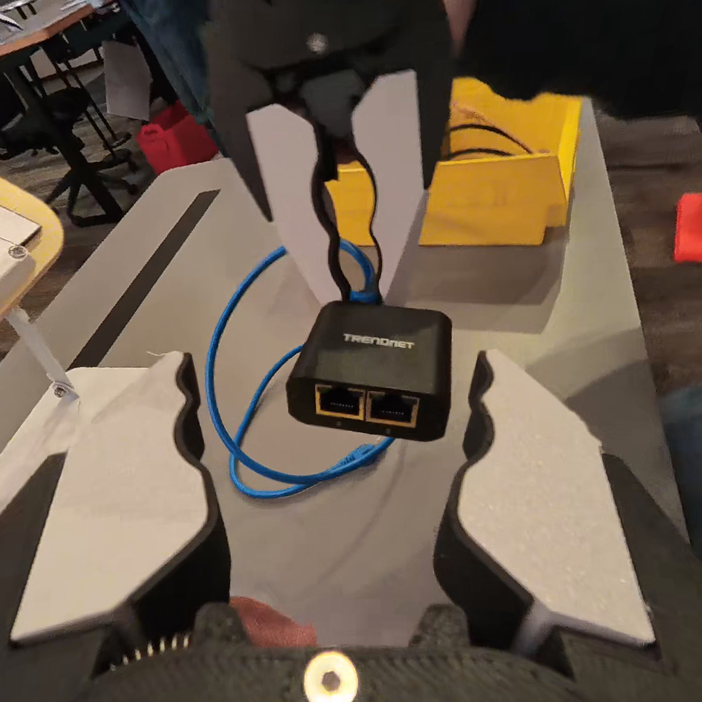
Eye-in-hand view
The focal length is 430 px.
In terms of distance to the camera, which is greater: the spot at pixel (55,373) or the spot at pixel (608,357)?

The spot at pixel (55,373).

In terms of distance to the camera, which is greater: the spot at pixel (588,454) or the spot at pixel (534,48)?

The spot at pixel (534,48).

In terms of distance to the camera, which is greater: the spot at pixel (508,165) or the spot at pixel (524,546)?

The spot at pixel (508,165).

